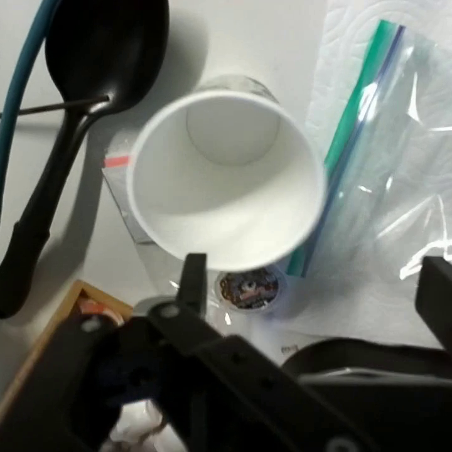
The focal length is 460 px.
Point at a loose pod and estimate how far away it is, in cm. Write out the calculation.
Position in the image: (250, 289)
Opposite edges: (217, 297), (286, 286)
Apparent span = √((286 - 217)² + (297 - 286)²) = 70 px
Actual span ≈ 4.8 cm
Distance from the camera = focal length × actual span / apparent span = 460 × 4.8 / 70 = 31.5 cm
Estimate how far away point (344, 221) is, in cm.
33.1
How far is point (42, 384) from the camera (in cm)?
9.1
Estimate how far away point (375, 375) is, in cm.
36.4
